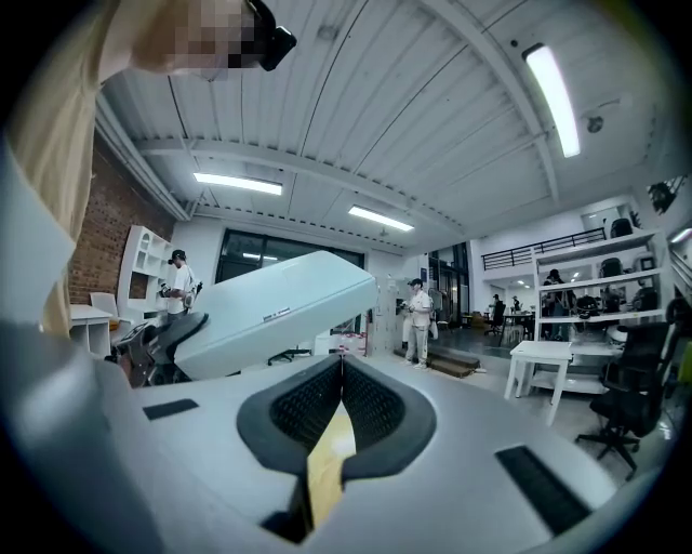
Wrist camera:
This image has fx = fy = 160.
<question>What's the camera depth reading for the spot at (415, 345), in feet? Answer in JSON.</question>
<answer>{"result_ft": 10.4}</answer>
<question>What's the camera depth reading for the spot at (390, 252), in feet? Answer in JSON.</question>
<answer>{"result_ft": 15.9}</answer>
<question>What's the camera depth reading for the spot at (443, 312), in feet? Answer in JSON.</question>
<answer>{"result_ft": 16.9}</answer>
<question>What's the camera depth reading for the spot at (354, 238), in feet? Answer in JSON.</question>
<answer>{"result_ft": 14.4}</answer>
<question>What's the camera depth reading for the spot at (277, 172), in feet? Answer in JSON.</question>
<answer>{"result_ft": 7.1}</answer>
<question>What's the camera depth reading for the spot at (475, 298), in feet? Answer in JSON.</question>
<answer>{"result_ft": 17.6}</answer>
